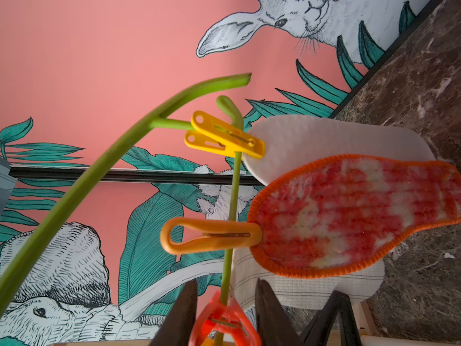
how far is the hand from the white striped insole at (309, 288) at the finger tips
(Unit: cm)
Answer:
13.6
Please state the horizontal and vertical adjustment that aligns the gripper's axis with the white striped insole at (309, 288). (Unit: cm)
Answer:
8.3 right, then 8.7 down
